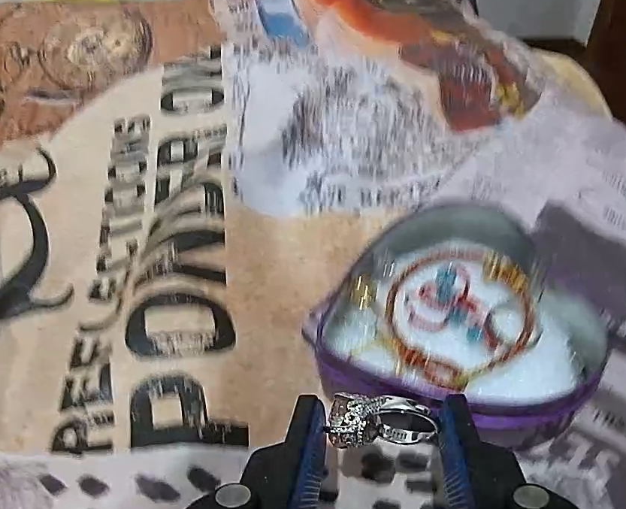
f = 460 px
The depth of pixel <446, 197> exceeds that of pixel <622, 493> by 4.6 inches.
The distance between the lens and pixel <152, 243> is 7.4 inches.
Going straight from pixel <71, 310> to pixel <622, 493> covers 8.8 inches.
The range from the camera to pixel <71, 310> is 6.8 inches.
